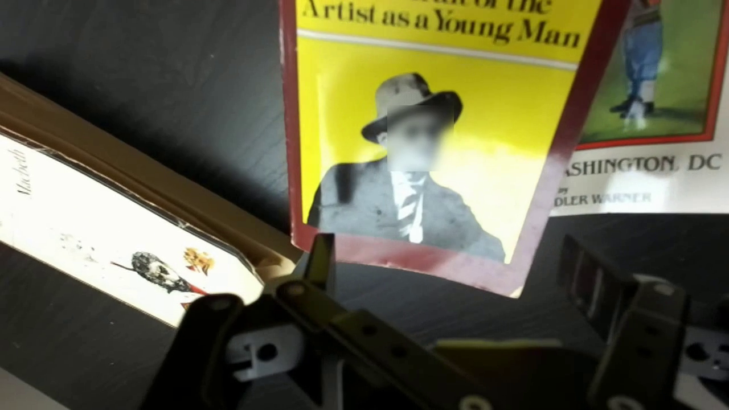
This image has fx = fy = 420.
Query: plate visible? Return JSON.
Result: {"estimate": false}
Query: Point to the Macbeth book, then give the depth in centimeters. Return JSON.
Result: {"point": [109, 233], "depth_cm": 21.9}
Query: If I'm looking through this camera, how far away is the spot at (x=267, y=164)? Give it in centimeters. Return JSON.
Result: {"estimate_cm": 20.2}
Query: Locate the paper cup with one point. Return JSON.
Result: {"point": null}
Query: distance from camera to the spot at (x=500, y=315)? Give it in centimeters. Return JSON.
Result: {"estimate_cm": 22.9}
